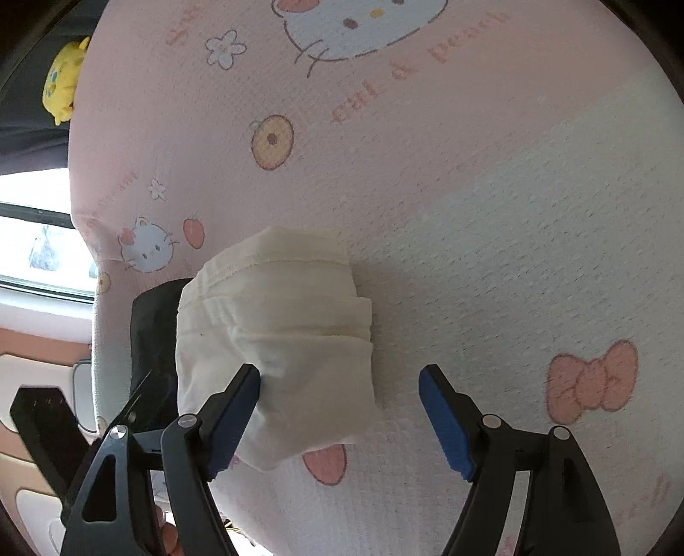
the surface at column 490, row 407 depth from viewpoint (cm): 14.1
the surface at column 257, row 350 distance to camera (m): 0.134
